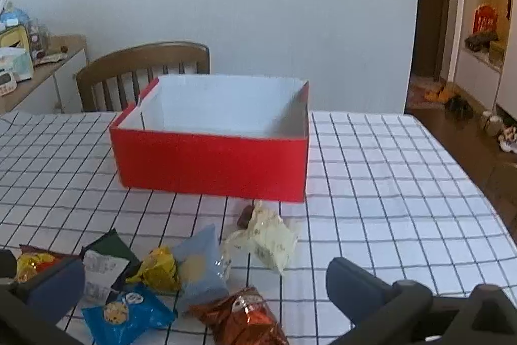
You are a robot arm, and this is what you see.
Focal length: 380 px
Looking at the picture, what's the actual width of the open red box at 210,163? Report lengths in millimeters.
About 274 mm across.
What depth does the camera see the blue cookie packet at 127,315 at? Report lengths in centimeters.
I'd say 34.5 cm.
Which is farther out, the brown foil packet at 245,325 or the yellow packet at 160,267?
The yellow packet, by depth.
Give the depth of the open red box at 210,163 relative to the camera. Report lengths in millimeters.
Roughly 511 mm.
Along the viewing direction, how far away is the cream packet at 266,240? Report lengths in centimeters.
It's about 41.9 cm away.
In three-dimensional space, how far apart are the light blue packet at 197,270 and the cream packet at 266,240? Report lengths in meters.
That's roughly 0.090 m.
